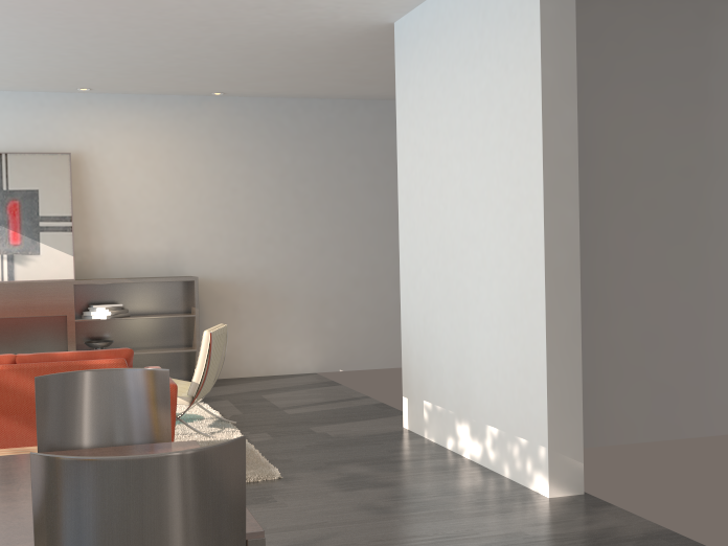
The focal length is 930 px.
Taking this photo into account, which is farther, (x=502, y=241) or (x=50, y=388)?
(x=502, y=241)

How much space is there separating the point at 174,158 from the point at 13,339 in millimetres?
2603

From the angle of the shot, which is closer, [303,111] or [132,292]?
[132,292]

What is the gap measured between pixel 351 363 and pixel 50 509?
350 inches

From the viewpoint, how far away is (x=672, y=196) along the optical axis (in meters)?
6.60

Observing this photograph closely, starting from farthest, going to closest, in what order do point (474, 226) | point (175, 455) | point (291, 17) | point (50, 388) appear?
point (291, 17) → point (474, 226) → point (50, 388) → point (175, 455)

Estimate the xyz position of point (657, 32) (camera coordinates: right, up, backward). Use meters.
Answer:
(2.04, 1.67, -6.54)

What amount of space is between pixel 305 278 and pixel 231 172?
1.47 meters

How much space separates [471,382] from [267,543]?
6.89 ft

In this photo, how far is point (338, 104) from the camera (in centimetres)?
1070

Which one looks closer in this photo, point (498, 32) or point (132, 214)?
point (498, 32)

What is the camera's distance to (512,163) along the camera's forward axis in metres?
5.44

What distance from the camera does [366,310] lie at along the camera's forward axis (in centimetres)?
1084

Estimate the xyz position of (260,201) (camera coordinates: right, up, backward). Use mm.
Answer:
(-1163, 808, -10427)

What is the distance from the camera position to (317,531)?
15.0 feet

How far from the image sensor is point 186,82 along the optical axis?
937cm

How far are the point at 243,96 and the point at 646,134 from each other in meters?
5.15

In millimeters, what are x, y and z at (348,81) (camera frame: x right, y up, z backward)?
(-158, 1981, -9585)

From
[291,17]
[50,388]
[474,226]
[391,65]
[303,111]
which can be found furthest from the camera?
[303,111]

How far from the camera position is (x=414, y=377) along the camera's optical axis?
23.0 feet

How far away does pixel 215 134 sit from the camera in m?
10.3

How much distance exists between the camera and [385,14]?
6930mm

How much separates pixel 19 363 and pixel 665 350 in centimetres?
431
